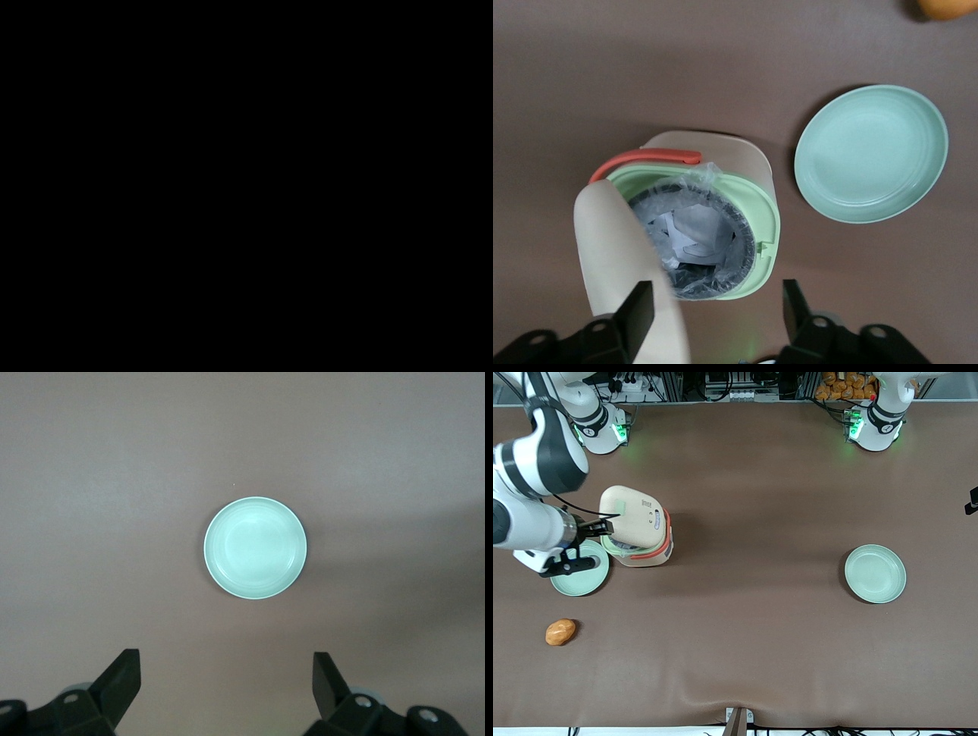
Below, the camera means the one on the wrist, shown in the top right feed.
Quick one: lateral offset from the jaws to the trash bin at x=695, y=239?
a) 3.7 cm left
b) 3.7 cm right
a
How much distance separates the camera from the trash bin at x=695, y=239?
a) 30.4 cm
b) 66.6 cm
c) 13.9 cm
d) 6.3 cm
a
